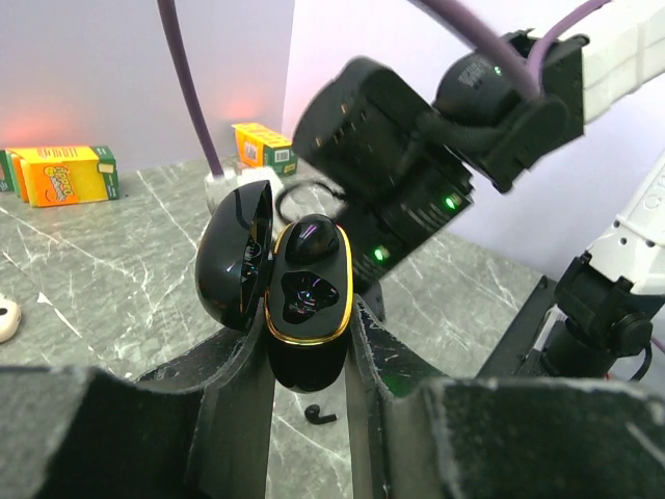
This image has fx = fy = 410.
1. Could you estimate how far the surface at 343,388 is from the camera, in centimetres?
Looks like 41.9 cm.
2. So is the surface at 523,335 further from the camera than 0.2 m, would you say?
yes
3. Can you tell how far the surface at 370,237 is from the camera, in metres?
It's roughly 0.271 m from the lens.
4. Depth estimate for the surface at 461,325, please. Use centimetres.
The surface at 461,325 sits about 53.7 cm away.
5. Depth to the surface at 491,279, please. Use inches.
25.7 in, roughly.
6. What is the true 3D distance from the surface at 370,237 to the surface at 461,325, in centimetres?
Somewhere around 32.2 cm.
